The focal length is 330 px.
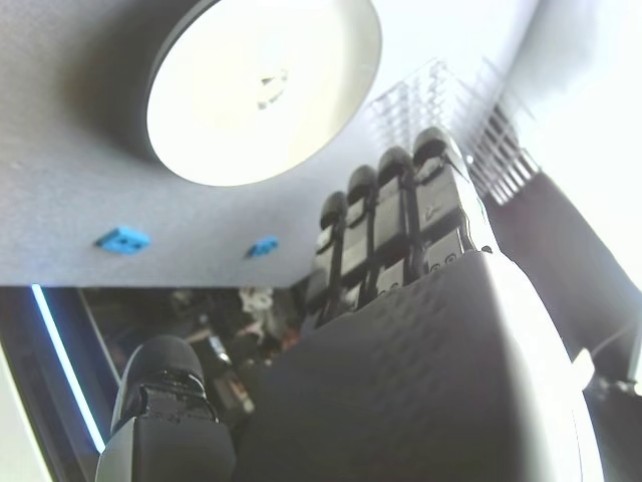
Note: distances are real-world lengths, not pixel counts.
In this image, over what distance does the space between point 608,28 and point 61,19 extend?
0.495 metres

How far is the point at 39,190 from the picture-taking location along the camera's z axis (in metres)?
0.226

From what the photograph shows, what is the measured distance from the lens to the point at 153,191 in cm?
29.8

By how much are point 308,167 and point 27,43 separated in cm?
28.6

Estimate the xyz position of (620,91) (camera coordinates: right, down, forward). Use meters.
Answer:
(0.342, -0.203, 0.400)

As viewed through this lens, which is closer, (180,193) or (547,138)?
(180,193)

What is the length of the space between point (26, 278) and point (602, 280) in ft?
2.781

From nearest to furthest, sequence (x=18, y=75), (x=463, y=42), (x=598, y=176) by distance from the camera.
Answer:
(x=18, y=75) → (x=463, y=42) → (x=598, y=176)

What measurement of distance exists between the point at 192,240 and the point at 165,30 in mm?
266

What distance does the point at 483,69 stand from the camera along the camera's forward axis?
0.450 metres

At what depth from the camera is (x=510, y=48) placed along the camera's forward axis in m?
0.445

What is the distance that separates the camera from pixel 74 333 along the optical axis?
0.538m

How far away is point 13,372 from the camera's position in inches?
16.97

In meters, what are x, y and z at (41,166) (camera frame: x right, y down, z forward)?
(-0.198, -0.059, 0.212)

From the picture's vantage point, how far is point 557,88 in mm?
464

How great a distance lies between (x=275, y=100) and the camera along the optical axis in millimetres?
284

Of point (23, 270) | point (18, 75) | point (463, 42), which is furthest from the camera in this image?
point (463, 42)

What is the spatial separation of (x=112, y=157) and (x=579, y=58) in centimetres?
52.4

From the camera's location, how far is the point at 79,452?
442 mm

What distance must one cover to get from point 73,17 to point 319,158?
275mm

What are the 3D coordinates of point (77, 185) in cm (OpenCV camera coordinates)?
(-19.7, -5.3, 24.3)

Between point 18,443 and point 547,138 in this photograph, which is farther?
point 547,138

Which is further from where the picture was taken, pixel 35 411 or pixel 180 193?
pixel 35 411
